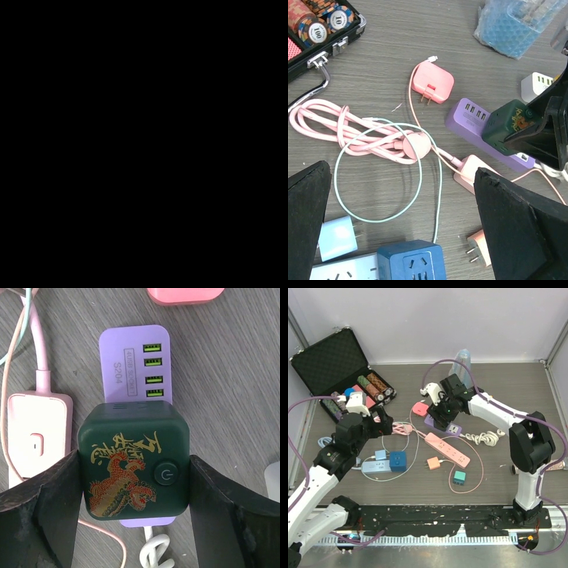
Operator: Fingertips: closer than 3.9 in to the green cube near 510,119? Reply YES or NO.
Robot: NO
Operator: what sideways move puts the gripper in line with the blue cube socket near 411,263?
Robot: Maybe 0.3 in right.
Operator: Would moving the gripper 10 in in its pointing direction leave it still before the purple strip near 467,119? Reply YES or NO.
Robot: NO
